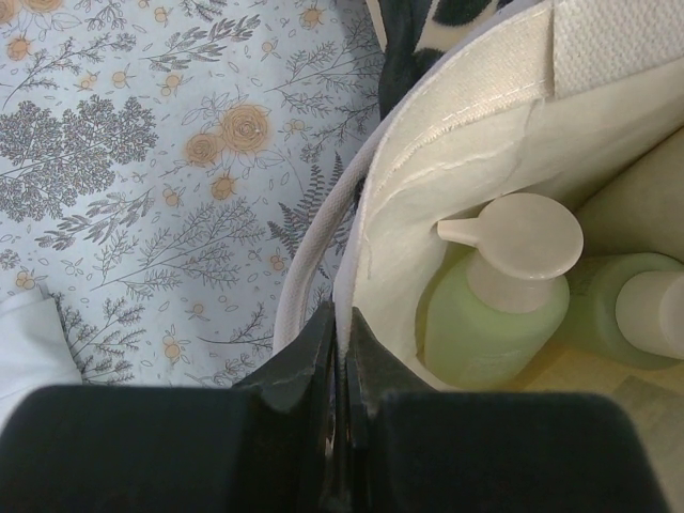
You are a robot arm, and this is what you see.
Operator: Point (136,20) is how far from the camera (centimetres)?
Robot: The camera is 36.7 centimetres from point (136,20).
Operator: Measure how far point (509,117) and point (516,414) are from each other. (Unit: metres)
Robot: Looks like 0.127 metres.
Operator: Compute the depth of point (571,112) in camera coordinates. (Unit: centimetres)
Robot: I'd say 14.6 centimetres.
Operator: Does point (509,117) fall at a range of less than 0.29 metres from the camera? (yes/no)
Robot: yes
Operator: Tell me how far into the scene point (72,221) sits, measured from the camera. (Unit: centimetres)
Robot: About 35.7 centimetres.
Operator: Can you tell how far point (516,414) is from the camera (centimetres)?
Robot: Approximately 3.3 centimetres.
